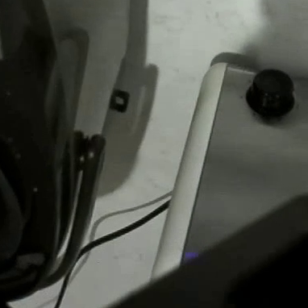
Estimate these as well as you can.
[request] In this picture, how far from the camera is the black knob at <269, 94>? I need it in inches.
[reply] 13.4
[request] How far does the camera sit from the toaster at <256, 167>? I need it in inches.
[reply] 12.9
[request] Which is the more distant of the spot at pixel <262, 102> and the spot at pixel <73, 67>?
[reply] spot at pixel <262, 102>
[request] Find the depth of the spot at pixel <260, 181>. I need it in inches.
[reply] 12.7
